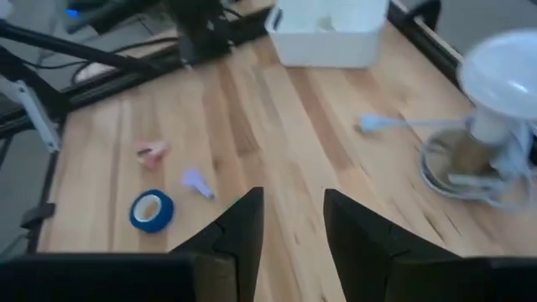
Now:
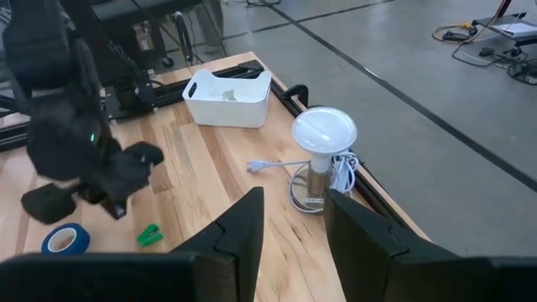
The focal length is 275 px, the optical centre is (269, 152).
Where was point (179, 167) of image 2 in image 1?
[265, 122]
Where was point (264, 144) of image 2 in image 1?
[376, 91]
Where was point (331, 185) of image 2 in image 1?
[498, 160]
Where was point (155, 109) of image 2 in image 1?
[232, 48]
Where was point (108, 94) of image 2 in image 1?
[181, 34]
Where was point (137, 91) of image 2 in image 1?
[211, 26]
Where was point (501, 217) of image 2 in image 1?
out of view
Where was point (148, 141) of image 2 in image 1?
[228, 89]
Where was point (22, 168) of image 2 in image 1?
[109, 120]
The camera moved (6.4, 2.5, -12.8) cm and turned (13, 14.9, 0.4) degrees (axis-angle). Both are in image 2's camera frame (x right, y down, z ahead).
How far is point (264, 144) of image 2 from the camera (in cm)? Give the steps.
Same point in image 1: (376, 91)
Lens distortion: small
Without the rotation = (376, 91) rotated by (-13, -14.9, -0.4) degrees = (298, 156)
Parallax in x = 298 − 264 = 34 px
Pixels from centre = 298 − 269 = 29 px
Depth = (focal length × move right − pixels from centre × move ahead) ÷ parallax = (275 × 6.4 − 29 × (-12.8)) ÷ 34 = (1760 − (-371.2)) ÷ 34 = 2131.2 ÷ 34 = 62.7 cm
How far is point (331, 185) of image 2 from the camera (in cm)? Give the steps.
Same point in image 1: (498, 160)
Lens distortion: small
Without the rotation = (498, 160) rotated by (-13, -14.9, -0.4) degrees = (401, 217)
Parallax in x = 401 − 331 = 70 px
Pixels from centre = 401 − 269 = 132 px
Depth = (focal length × move right − pixels from centre × move ahead) ÷ parallax = (275 × 6.4 − 132 × (-12.8)) ÷ 70 = (1760 − (-1689.6)) ÷ 70 = 3449.6 ÷ 70 = 49.3 cm
